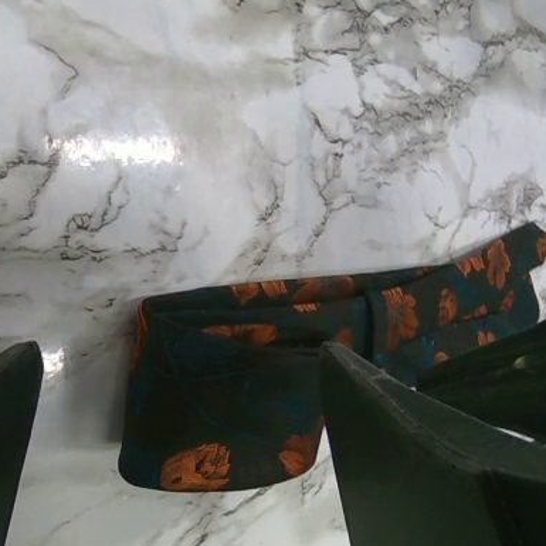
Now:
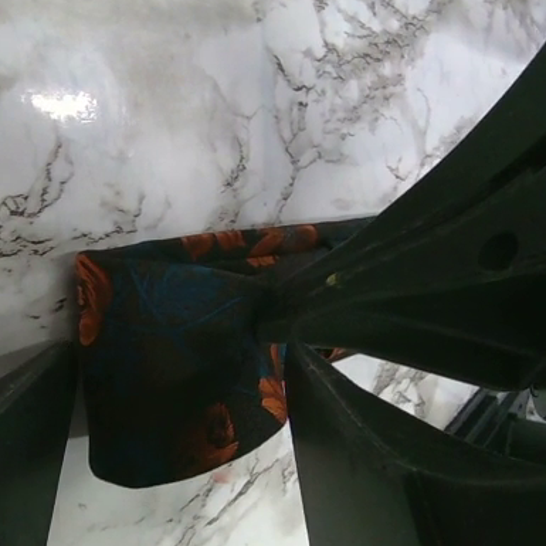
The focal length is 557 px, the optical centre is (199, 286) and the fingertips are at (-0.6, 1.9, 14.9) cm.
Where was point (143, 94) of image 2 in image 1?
[191, 141]
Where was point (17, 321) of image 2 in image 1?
[75, 311]
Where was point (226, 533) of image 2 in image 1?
[242, 527]
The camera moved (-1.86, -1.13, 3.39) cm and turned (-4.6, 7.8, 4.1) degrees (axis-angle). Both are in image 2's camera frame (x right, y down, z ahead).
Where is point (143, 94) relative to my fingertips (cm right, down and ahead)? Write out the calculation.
In image 1: (191, 141)
Lens distortion: small
With the camera's turn undone = (191, 141) rotated by (4.6, -7.8, -4.1) degrees = (101, 94)
Shift in x = 101 − 143 = -42 px
Pixels from centre = 101 − 199 = -98 px
Depth = (focal length × move right − pixels from centre × move ahead) / shift = (557 × (-1.86) − (-98) × 3.39) / (-42) = (-1036.02 − (-332.22)) / (-42) = -703.8 / (-42) = 16.8 cm
Right of the camera = (x − centre x) × depth / focal length = (143 − 199) × 16.8 / 557 = -1.7 cm
Down from the camera = (y − centre y) × depth / focal length = (94 − 286) × 16.8 / 557 = -5.8 cm
Offset = (right, down, depth) − fingertips = (-1.7, -5.8, 16.8) − (-0.6, 1.9, 14.9) = (-1.1, -7.7, 1.9) cm
Would the fingertips close on that exact spot? no
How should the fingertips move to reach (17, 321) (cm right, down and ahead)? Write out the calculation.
In image 1: (75, 311)
Lens distortion: small
With the camera's turn undone = (75, 311) rotated by (4.6, -7.8, -4.1) degrees = (-7, 278)
Shift in y = 278 − 321 = -43 px
Pixels from centre = 278 − 286 = -8 px
Depth = (focal length × move down − pixels from centre × move ahead) / shift = (557 × (-1.13) − (-8) × 3.39) / (-43) = (-629.41 − (-27.12)) / (-43) = -602.29 / (-43) = 14.0 cm
Right of the camera = (x − centre x) × depth / focal length = (17 − 199) × 14.0 / 557 = -4.6 cm
Down from the camera = (y − centre y) × depth / focal length = (321 − 286) × 14.0 / 557 = 0.9 cm
Offset = (right, down, depth) − fingertips = (-4.6, 0.9, 14.0) − (-0.6, 1.9, 14.9) = (-4.0, -1.0, -0.9) cm
Would the fingertips close on that exact spot? maybe
